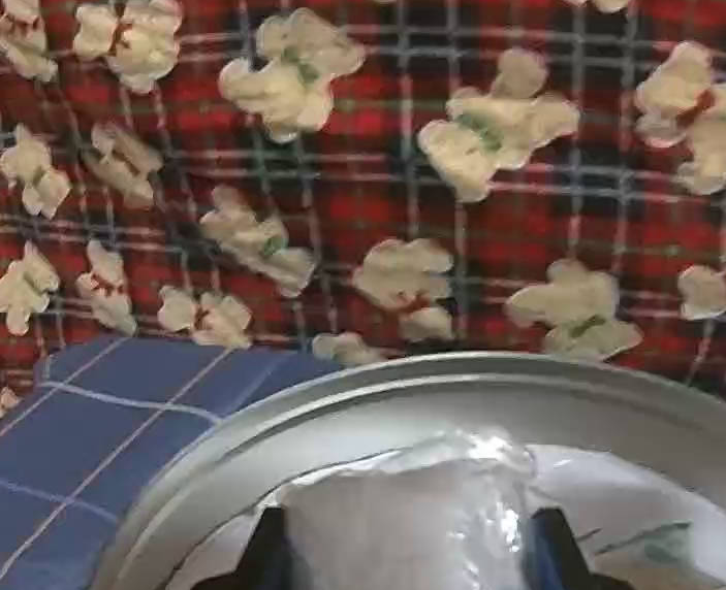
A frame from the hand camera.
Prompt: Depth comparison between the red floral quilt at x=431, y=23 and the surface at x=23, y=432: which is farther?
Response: The surface at x=23, y=432

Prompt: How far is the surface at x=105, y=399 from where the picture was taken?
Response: 373 mm

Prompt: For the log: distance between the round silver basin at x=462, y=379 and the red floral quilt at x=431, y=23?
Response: 173 mm

